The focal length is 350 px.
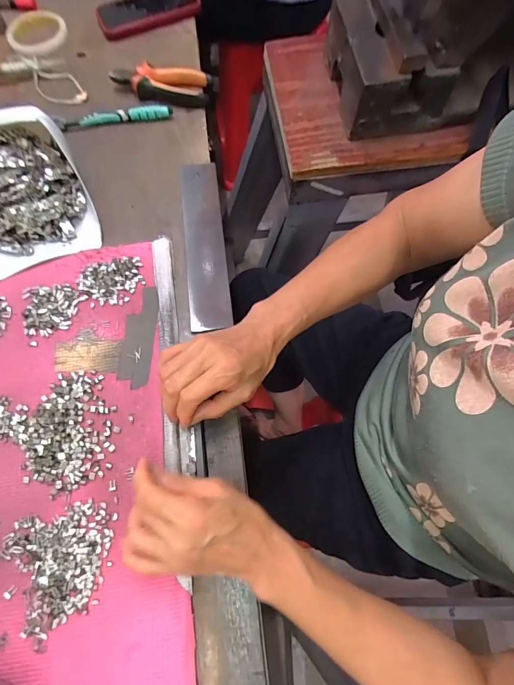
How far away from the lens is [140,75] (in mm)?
547

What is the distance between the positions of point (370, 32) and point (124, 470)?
2.240 ft

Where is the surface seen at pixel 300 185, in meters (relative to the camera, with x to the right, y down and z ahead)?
(0.061, -0.236, 0.581)

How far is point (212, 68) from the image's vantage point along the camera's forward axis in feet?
5.274

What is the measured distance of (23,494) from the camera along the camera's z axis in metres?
0.317

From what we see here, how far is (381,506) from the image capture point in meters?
0.428

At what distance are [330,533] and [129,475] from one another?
33.5 centimetres

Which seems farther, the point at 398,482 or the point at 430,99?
the point at 430,99

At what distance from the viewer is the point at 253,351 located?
324 mm

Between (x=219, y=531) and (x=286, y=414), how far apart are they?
57.2cm

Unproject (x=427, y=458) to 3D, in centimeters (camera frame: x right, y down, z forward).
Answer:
(13.8, 9.9, 29.7)

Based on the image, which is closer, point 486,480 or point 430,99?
point 486,480

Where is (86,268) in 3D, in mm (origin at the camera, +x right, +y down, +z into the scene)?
(-210, -85, 420)

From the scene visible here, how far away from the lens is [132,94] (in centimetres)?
56.0

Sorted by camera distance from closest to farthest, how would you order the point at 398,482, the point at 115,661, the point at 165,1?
1. the point at 115,661
2. the point at 398,482
3. the point at 165,1

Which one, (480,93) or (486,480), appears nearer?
(486,480)

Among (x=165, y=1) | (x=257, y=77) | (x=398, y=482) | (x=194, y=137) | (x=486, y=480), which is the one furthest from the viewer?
(x=257, y=77)

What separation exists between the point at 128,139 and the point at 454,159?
48.0cm

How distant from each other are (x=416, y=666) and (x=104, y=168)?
0.612m

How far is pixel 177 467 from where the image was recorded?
33.7 cm

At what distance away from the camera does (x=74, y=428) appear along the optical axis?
34.1 centimetres

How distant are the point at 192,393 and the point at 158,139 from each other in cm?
41.1

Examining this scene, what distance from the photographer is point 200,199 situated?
47.9cm
